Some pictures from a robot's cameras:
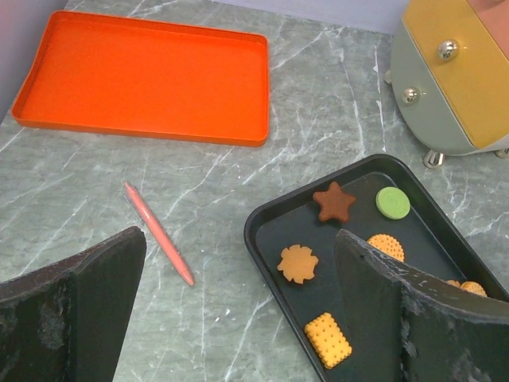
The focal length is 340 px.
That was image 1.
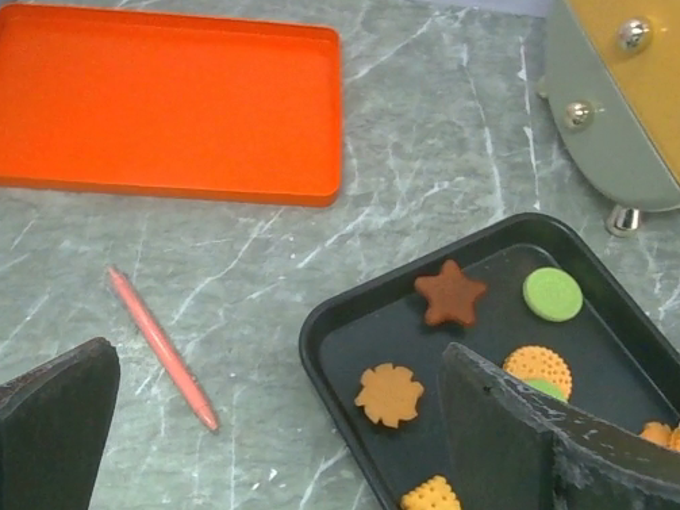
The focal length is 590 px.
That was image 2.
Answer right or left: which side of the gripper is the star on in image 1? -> right
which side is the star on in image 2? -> right
